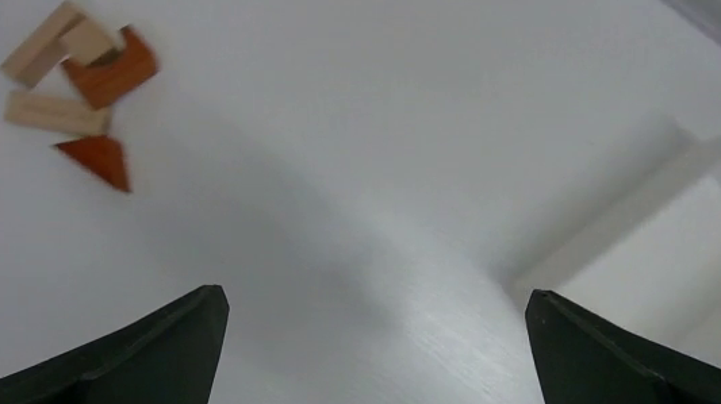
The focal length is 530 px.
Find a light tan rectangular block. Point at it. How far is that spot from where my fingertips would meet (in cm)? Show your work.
Where the fingertips would meet: pixel (371, 305), depth ~ 14.9 cm
Light tan rectangular block: pixel (30, 110), depth ~ 40.4 cm
Ahead = object depth - fingertip depth = 40.4 - 14.9 = 25.5 cm
Right of the fingertips ~ -26.7 cm
Down from the fingertips ~ -11.2 cm
Distance = sqrt(ahead**2 + right**2 + down**2) = sqrt(25.5**2 + (-26.7)**2 + (-11.2)**2) = 38.6 cm
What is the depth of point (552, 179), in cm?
43.5
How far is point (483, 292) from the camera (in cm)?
42.6
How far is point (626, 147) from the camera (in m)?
0.440
